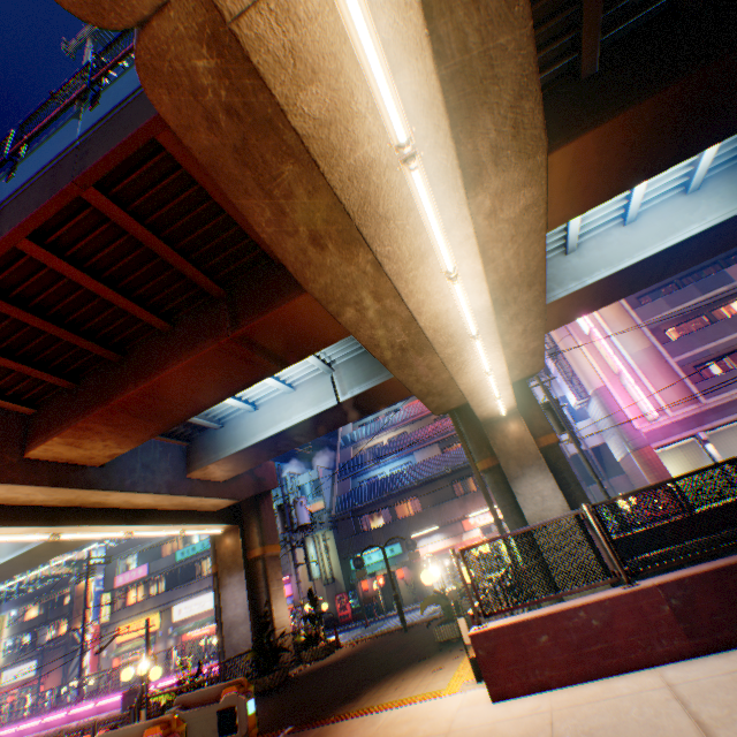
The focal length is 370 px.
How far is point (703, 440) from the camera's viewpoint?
22594mm

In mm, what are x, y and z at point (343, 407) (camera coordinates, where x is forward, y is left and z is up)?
(13438, 903, -1407)

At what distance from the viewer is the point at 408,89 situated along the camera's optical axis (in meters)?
3.72

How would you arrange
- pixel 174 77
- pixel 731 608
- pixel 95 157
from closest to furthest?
1. pixel 174 77
2. pixel 731 608
3. pixel 95 157

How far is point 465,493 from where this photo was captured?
2791cm

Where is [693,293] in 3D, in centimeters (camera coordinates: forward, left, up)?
(2534, -2237, 519)

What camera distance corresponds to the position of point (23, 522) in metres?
10.6

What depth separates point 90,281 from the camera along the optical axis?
7.77 metres

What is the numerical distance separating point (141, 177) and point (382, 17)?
564 centimetres

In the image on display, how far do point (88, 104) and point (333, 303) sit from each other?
6279 mm

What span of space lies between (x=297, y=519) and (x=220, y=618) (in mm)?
6040

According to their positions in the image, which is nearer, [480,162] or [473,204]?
[480,162]

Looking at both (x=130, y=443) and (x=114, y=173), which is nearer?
(x=114, y=173)

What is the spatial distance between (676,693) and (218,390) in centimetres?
1024

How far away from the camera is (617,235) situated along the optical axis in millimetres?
11125

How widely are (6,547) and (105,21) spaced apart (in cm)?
2362

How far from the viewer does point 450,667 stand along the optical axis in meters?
8.30

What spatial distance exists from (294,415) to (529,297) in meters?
8.81

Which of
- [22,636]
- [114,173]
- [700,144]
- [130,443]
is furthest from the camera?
[22,636]

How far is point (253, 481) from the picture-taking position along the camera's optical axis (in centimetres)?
1809

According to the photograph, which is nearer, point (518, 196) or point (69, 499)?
point (518, 196)

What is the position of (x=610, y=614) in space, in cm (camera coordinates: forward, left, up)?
(564, -371, -376)

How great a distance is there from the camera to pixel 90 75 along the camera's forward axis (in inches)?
294
